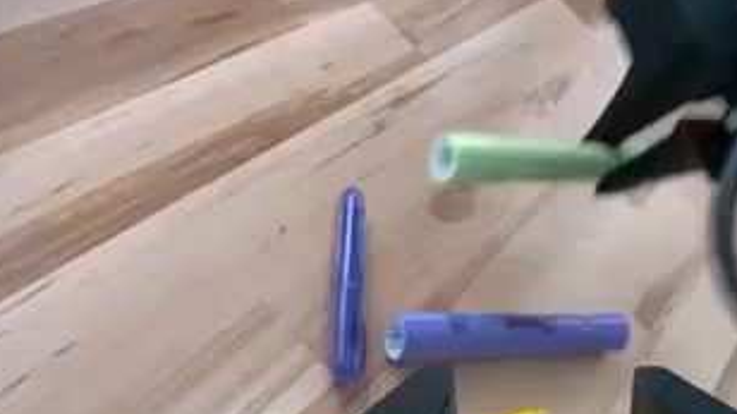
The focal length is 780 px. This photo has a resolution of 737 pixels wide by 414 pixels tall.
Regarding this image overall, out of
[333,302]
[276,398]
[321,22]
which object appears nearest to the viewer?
[276,398]

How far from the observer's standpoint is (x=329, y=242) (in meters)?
0.321

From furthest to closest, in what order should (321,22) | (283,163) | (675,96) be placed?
(321,22), (283,163), (675,96)

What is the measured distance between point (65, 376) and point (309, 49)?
0.190 m

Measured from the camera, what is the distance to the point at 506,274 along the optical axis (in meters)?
0.351

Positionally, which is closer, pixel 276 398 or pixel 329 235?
pixel 276 398

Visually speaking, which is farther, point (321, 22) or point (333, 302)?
point (321, 22)

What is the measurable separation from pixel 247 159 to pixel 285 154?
0.017m

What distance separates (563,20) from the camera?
0.489 m

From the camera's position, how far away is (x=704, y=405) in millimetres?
85

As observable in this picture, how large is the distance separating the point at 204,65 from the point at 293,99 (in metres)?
0.039

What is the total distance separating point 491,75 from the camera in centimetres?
42.6

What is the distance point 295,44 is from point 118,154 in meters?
0.108

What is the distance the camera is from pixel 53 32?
323 mm

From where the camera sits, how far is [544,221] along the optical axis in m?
0.382

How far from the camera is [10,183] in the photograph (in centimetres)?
28.2

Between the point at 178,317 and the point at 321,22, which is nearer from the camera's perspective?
the point at 178,317

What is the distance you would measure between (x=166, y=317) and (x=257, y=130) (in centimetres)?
9.6

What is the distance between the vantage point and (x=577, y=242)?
1.258 ft

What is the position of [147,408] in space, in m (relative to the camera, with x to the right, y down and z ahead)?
(-0.070, 0.065, 0.257)

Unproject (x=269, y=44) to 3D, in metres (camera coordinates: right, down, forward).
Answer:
(-0.043, -0.073, 0.368)

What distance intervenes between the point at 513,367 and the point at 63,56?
21.6cm

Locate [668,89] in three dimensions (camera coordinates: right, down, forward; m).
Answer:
(0.092, -0.036, 0.229)
